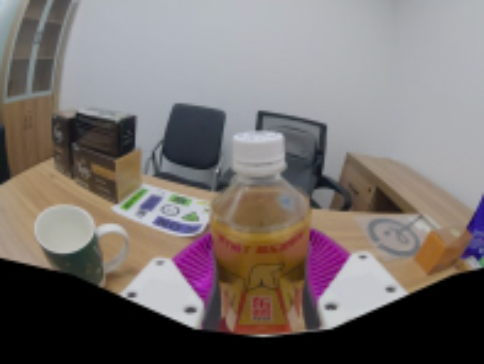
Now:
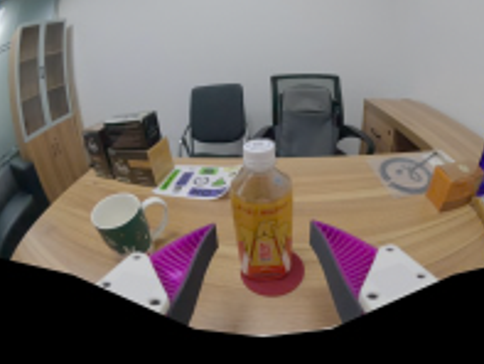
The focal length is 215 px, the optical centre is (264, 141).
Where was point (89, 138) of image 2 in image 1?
[56, 124]
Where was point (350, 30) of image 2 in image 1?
[345, 81]
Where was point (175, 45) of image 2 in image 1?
[170, 54]
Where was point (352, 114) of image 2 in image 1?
[332, 165]
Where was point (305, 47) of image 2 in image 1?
[298, 89]
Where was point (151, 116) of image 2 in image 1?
[129, 120]
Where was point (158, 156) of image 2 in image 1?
[126, 168]
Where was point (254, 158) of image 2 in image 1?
moved
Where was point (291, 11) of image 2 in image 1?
[293, 49]
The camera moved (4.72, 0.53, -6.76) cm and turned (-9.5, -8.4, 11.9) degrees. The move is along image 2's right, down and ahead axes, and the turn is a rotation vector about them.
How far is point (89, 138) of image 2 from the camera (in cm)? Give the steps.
Match in image 1: (56, 124)
Lens distortion: too large to triangulate
Depth by eye ≈ 44.0 cm
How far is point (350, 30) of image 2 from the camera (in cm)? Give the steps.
Match in image 1: (345, 81)
Lens distortion: too large to triangulate
Depth by eye ≈ 138.5 cm
